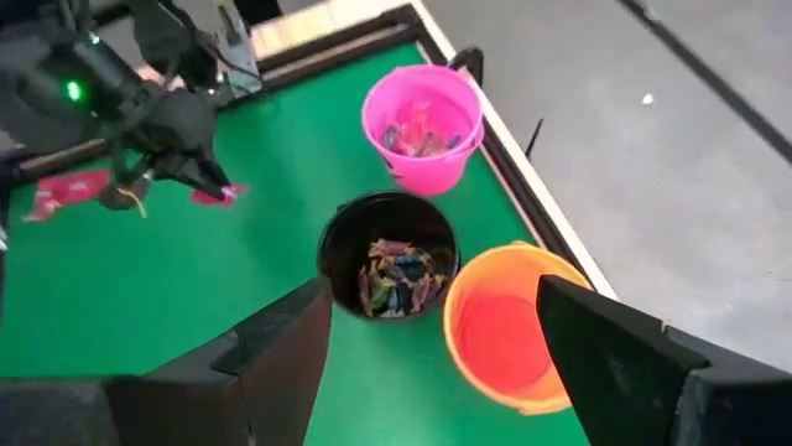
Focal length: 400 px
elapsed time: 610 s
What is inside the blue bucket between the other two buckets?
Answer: The middle bucket is black, not blue, and it holds small, colorful items that look like wrapped candies.
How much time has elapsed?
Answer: 610 seconds have elapsed.
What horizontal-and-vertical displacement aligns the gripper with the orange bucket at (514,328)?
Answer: 0.121 m to the right, 0.229 m down
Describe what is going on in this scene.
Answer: Three buckets, one pink, one black and one orange, stand near the edge of a green tabletop, seen from above between two dark gripper fingers. The pink and black buckets hold small, colorful items that look like wrapped candies, while the orange one looks empty. At the upper left, another dark robot arm with a green light is over the table near some pink items.
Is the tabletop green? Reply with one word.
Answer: Yes
